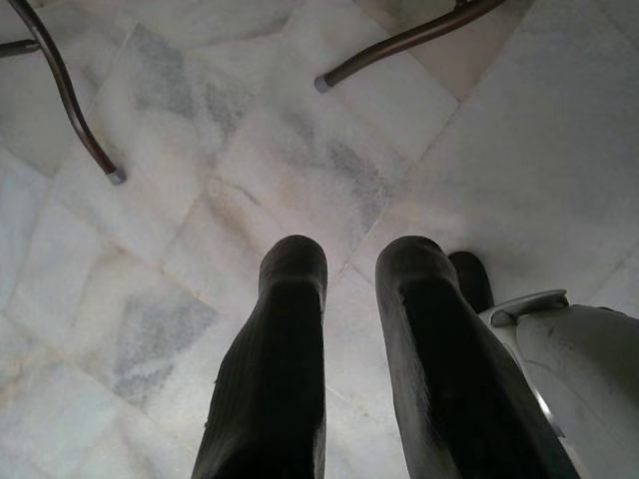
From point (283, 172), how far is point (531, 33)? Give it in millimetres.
415 mm
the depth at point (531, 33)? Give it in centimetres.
57.9 cm
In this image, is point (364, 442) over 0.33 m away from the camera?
Yes
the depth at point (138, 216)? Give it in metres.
0.698 m
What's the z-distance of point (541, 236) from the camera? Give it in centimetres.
57.4 cm
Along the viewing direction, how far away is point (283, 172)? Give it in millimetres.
645 mm
